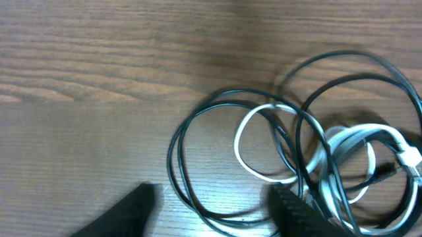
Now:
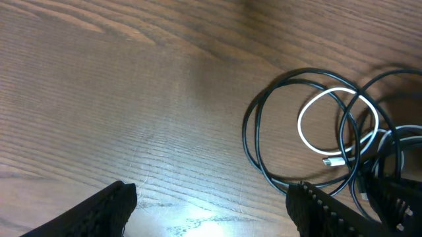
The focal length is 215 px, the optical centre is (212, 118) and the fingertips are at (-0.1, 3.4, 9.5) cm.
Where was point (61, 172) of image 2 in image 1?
out of view
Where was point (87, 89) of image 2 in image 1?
[13, 161]
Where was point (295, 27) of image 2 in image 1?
[213, 48]
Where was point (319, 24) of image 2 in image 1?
[239, 38]
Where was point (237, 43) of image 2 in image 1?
[156, 78]
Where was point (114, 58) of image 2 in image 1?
[36, 124]
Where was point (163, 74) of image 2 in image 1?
[87, 128]
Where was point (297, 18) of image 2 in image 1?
[213, 38]
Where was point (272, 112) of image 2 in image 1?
[201, 142]
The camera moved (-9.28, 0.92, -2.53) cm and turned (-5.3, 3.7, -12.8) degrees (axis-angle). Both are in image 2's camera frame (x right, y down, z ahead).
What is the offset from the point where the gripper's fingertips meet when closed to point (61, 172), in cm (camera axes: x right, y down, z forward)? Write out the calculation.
Match in image 1: out of view, so can't triangulate
Estimated depth ~ 25.1 cm
Right of the camera ~ -17.9 cm
Down from the camera ~ 6.3 cm
Offset = (right, down, depth) - fingertips = (-17.9, 6.3, 25.1) - (-0.1, 3.4, 9.5) = (-17.8, 2.9, 15.6) cm
Between the fingers? no
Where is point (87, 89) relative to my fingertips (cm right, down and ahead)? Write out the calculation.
Match in image 1: (13, 161)
Lens distortion: small
With the camera's turn undone = (13, 161) rotated by (5.3, -3.7, 12.8) degrees = (-16, 94)
Shift in x = -16 - 87 = -103 px
Pixels from centre = -16 - 212 = -228 px
Depth = (focal length * move right - pixels from centre * move ahead) / shift = (215 * (-9.28) - (-228) * (-2.53)) / (-103) = (-1995.2 - 576.84) / (-103) = -2572.04 / (-103) = 25.0 cm
Right of the camera ~ -14.8 cm
Down from the camera ~ -3.5 cm
Offset = (right, down, depth) - fingertips = (-14.8, -3.5, 25.0) - (-0.1, 3.4, 9.5) = (-14.7, -6.9, 15.5) cm
Between the fingers? no
